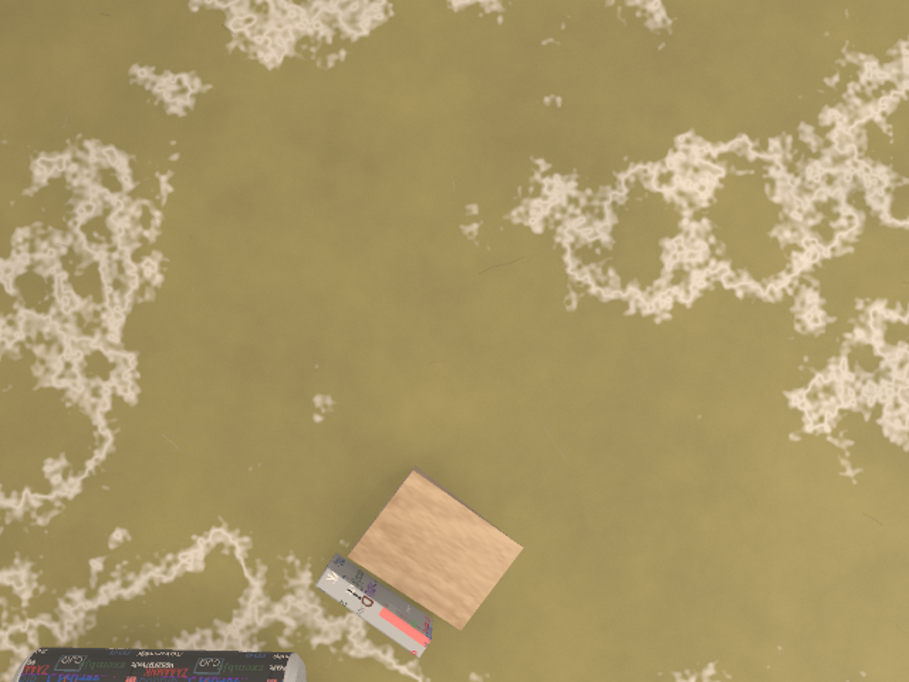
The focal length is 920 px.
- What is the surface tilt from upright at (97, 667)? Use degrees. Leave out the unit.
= 29
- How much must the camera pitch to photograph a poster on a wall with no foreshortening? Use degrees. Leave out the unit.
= 89
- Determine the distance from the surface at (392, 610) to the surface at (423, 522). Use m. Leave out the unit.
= 0.045
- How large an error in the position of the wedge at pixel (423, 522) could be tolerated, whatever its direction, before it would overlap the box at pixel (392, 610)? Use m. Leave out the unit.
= 0.004
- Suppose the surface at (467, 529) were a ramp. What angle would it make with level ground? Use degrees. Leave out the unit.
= 18
